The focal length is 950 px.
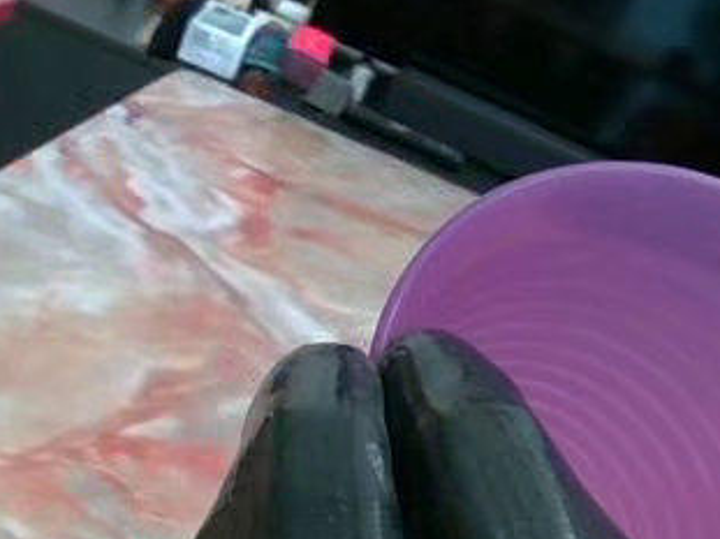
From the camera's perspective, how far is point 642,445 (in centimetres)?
14.7

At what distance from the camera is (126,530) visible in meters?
0.37

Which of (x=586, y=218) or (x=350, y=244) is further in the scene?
(x=350, y=244)

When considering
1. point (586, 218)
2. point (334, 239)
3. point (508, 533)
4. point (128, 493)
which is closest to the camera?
point (508, 533)

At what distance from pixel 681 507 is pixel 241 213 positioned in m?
0.54

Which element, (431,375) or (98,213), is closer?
(431,375)

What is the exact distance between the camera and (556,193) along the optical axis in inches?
5.28

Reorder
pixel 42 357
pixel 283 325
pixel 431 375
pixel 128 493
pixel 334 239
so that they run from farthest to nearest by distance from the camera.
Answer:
pixel 334 239 > pixel 283 325 > pixel 42 357 > pixel 128 493 > pixel 431 375

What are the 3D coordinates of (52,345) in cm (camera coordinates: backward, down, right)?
(-45.0, 3.8, -15.1)

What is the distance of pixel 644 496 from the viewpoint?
0.476 feet

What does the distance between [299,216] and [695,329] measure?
0.56 meters

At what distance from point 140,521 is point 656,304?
283mm

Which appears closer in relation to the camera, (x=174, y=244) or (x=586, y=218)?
(x=586, y=218)

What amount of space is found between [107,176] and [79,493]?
0.30 m

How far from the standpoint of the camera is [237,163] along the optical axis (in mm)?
743

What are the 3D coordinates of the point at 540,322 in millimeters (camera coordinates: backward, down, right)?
(-144, 8, 27)

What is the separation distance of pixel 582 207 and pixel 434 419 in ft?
0.22

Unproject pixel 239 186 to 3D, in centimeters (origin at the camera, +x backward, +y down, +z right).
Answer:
(-70.6, -6.2, -9.1)

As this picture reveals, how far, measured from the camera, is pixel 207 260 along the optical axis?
584 mm

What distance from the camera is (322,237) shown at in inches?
26.90

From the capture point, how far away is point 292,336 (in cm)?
54.3

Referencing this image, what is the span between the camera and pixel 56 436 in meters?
0.40

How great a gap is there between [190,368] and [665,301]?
14.26 inches
